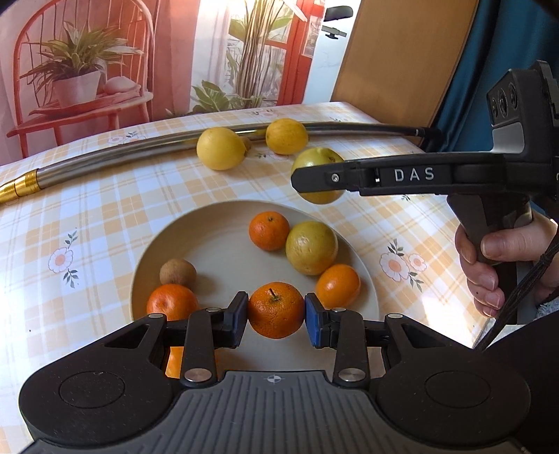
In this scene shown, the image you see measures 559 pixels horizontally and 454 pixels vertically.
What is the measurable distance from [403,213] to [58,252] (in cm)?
43.3

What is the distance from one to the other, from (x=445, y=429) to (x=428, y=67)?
0.81m

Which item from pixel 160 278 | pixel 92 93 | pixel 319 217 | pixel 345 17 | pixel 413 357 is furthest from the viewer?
pixel 345 17

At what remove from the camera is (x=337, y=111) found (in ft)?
1.95

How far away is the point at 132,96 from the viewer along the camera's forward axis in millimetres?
572

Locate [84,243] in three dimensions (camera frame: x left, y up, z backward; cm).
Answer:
(19.3, -0.8, -21.5)

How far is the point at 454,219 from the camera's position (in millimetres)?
367

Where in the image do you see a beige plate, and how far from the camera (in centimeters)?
(210, 231), 24.3 centimeters

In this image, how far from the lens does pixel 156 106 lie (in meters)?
0.64

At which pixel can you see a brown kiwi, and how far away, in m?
[178, 272], 0.189 m

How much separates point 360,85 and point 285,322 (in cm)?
74.8

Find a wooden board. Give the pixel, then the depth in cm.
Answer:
(401, 52), 52.7 cm

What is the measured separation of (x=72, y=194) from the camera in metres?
0.25

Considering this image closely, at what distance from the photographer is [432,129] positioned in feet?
2.09

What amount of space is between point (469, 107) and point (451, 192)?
0.69 meters

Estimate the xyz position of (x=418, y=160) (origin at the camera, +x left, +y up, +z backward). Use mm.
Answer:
(-72, 37, -112)

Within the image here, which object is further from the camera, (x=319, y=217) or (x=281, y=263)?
(x=319, y=217)

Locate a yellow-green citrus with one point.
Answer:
(311, 247)

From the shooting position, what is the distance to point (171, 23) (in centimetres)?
46.6

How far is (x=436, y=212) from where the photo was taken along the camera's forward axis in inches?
14.46

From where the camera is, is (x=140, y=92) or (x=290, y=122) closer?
(x=290, y=122)
